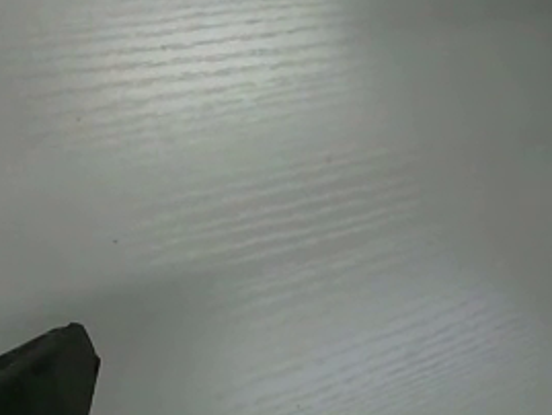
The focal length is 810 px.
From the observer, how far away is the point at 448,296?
0.912 feet

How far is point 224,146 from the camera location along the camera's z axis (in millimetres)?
243

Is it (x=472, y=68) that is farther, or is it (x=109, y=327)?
(x=472, y=68)

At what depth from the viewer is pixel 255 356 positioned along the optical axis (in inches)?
9.99

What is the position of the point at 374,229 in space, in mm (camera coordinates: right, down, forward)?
(33, 7, 264)

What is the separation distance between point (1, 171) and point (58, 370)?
98 millimetres

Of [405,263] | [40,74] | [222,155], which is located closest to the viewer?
[40,74]

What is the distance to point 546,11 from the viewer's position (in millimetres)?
280

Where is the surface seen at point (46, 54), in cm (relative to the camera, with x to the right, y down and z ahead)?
(-6.0, -4.0, 22.3)

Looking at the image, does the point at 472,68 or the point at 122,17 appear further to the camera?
the point at 472,68

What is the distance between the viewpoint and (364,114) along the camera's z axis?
258 millimetres

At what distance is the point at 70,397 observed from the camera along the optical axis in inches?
5.66

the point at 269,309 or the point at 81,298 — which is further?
the point at 269,309

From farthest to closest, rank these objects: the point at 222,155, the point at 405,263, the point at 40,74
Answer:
the point at 405,263 → the point at 222,155 → the point at 40,74

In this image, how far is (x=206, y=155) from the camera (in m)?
0.241

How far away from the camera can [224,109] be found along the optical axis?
0.793 feet

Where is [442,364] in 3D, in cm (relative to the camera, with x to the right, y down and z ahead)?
(5.9, 5.6, 28.0)

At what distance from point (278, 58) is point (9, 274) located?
0.098 m

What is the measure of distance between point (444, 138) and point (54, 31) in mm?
127

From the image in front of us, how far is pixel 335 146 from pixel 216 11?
2.16 inches

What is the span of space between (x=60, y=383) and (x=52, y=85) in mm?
107

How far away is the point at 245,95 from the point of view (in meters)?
0.243

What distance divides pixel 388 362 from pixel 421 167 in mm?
67
